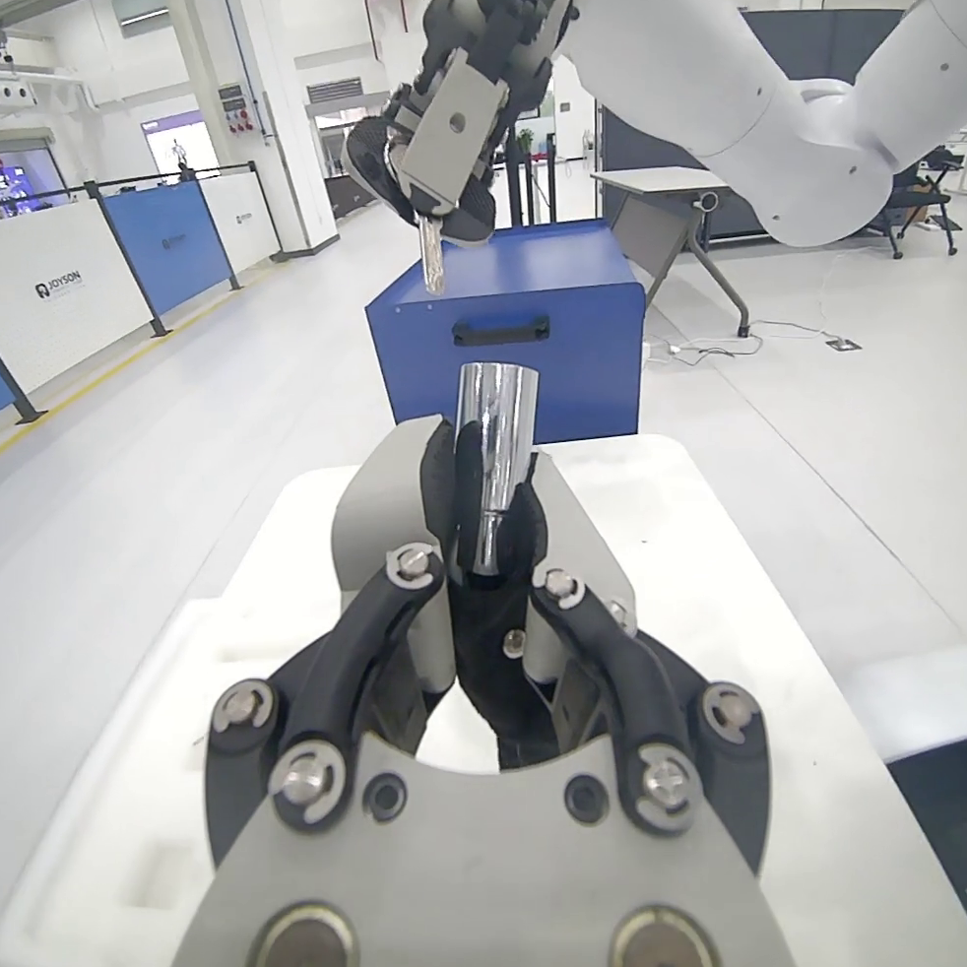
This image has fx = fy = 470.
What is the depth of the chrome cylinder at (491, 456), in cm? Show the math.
Actual size: about 5.1 cm
Endpoints: (482, 573), (500, 363)
Size in pixels = sqrt((500 - 482)^2 + (573 - 363)^2) = 211 px
Distance from the camera = focal length * actual size / size in pixels = 470 * 5.1 / 211 = 11.4 cm
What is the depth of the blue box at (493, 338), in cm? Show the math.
Actual size: about 40.2 cm
Endpoints: (376, 351), (642, 323)
Size in pixels = sqrt((642 - 376)^2 + (351 - 323)^2) = 267 px
Distance from the camera = focal length * actual size / size in pixels = 470 * 40.2 / 267 = 70.8 cm
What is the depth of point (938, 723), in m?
0.555
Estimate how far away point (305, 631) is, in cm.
45.0
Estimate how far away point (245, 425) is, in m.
2.331
